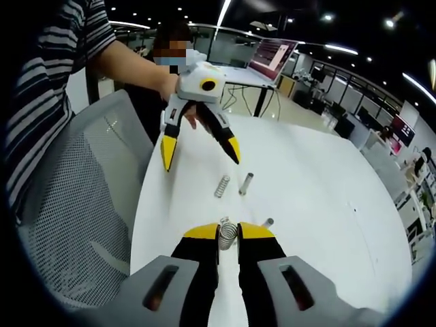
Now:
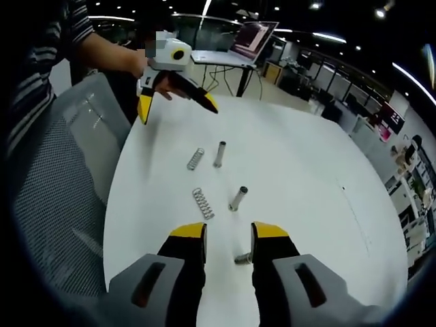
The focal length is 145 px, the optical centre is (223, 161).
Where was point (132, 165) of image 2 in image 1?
[158, 189]
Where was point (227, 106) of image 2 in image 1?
[247, 128]
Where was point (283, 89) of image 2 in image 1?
[297, 102]
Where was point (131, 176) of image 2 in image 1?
[158, 201]
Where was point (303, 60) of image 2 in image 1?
[316, 73]
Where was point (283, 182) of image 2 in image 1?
[301, 209]
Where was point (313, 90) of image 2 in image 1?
[326, 104]
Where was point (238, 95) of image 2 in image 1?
[255, 113]
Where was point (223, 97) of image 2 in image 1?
[243, 118]
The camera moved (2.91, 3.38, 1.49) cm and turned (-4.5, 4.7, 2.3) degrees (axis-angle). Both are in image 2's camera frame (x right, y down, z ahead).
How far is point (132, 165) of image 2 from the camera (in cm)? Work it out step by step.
In image 1: (158, 189)
Lens distortion: too large to triangulate
Depth: about 24.1 cm
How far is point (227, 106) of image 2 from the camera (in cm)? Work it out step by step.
In image 1: (247, 128)
Lens distortion: small
Without the rotation = (247, 128) rotated by (4.5, -4.7, -2.3) degrees = (234, 115)
Parallax in y = 115 - 106 = 9 px, too small to triangulate
Depth: about 49.8 cm
